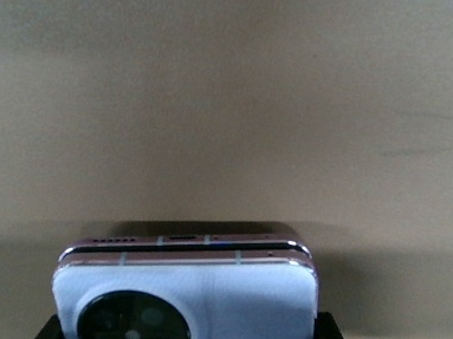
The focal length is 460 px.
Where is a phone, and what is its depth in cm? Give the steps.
Position in the image: (189, 328)
Endpoints: (65, 337), (311, 337)
Span in pixels = 311 - 65 = 246 px
Actual span ≈ 7.2 cm
Depth = focal length * actual span / span in pixels = 460 * 7.2 / 246 = 13.5 cm
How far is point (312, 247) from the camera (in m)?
0.145
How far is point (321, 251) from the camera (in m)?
0.145
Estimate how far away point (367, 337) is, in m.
0.160
